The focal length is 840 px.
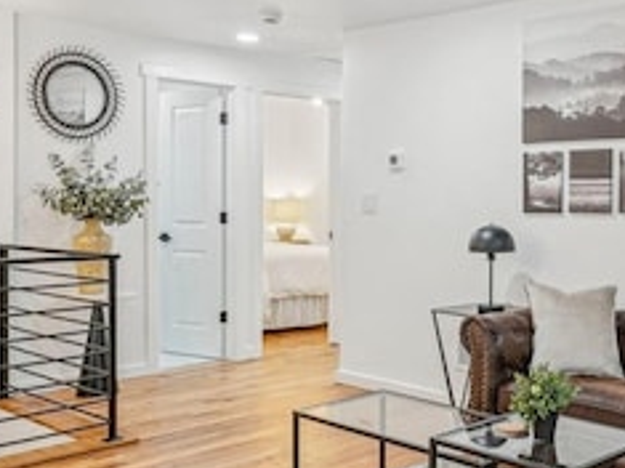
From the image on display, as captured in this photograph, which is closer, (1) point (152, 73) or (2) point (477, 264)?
(2) point (477, 264)

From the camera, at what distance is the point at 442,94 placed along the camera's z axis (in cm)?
521

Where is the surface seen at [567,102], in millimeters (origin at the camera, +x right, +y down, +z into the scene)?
(1425, -736, 4471)

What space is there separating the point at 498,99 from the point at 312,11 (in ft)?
4.38

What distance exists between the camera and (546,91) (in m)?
4.58

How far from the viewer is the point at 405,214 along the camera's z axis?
5.49m

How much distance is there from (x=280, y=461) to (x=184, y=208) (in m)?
3.22

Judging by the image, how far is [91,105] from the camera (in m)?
6.30

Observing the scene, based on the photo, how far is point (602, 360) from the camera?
3.82 m

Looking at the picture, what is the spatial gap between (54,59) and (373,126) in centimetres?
223

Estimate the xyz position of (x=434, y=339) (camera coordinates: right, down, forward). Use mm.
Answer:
(793, 661, 5319)

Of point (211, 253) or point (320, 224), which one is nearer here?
point (211, 253)

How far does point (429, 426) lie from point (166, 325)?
448 cm

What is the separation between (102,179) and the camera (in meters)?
6.23

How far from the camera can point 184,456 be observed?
178 inches

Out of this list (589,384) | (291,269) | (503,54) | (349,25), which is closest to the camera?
(589,384)

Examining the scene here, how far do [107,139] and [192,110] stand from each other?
0.94 meters

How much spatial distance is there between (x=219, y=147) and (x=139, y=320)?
147 cm

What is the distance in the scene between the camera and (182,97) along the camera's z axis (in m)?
7.18

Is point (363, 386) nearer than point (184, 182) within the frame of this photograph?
Yes

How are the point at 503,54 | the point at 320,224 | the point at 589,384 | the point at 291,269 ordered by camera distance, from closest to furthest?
the point at 589,384
the point at 503,54
the point at 291,269
the point at 320,224

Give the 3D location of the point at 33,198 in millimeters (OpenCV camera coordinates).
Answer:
(-1813, -263, 6073)

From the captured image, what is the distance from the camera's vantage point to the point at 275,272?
8340 mm
